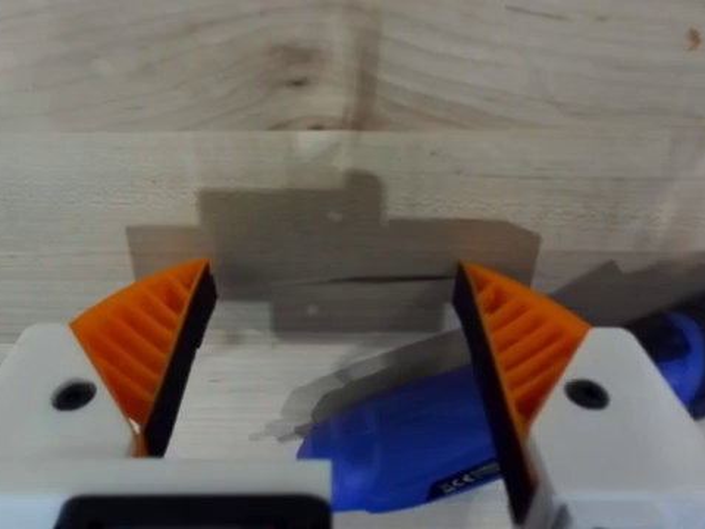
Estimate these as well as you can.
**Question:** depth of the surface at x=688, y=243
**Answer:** 19.4 cm

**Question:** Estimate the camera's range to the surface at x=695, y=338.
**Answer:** 18.9 cm

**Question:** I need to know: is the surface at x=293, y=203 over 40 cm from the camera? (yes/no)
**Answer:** no

